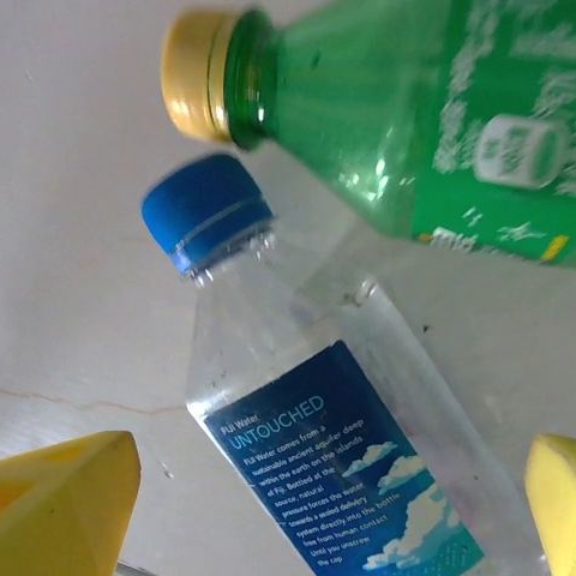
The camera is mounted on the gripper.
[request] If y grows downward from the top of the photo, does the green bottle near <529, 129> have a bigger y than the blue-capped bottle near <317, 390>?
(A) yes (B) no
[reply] (B)
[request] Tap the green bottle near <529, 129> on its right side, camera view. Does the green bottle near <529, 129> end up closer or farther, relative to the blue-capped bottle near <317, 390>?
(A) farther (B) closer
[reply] (B)
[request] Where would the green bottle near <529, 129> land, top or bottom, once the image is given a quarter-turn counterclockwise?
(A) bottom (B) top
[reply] (B)
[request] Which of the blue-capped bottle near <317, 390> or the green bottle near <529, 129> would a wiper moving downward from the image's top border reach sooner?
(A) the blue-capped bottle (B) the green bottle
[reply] (B)
